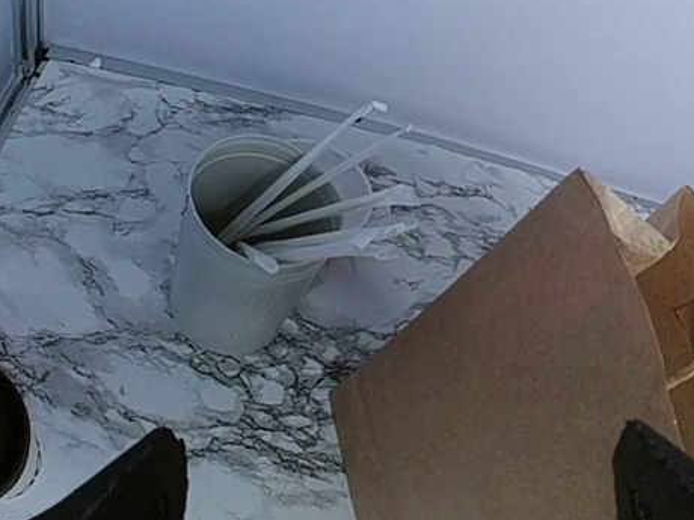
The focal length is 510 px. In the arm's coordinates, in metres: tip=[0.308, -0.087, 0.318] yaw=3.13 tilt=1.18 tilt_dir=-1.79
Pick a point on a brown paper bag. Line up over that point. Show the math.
Brown paper bag: pixel (480, 425)
Where the gripper would land: (218, 518)
Offset right in the picture ≈ 0.100 m
Offset up in the picture ≈ 0.044 m
Picture right, in the arm's axes = (cos(yaw), sin(yaw)) = (cos(3.13), sin(3.13)) = (-1.000, 0.012)
Picture up, in the arm's axes = (-sin(yaw), cos(yaw)) = (-0.012, -1.000)
Move = offset right × picture right + offset up × picture up = 0.100 × (-1.000, 0.012) + 0.044 × (-0.012, -1.000) = (-0.101, -0.043) m
New position = tip + move = (0.308, -0.087) + (-0.101, -0.043) = (0.207, -0.130) m
Distance to move = √((-0.101)² + (-0.043)²) = 0.110 m
Lined up to begin with (within 0.02 m)? 0.110 ≥ 0.02, so no
